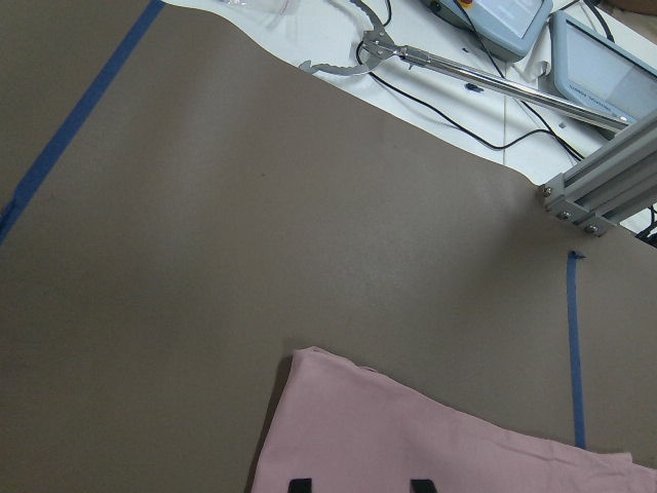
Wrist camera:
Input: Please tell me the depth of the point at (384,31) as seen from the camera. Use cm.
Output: 61.9 cm
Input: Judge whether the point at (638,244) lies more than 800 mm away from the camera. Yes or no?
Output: No
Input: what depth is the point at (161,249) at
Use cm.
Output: 28.6 cm
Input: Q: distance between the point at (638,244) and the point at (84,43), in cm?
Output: 51.8 cm
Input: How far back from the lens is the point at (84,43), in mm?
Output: 327 mm
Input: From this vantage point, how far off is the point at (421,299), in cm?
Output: 34.5 cm
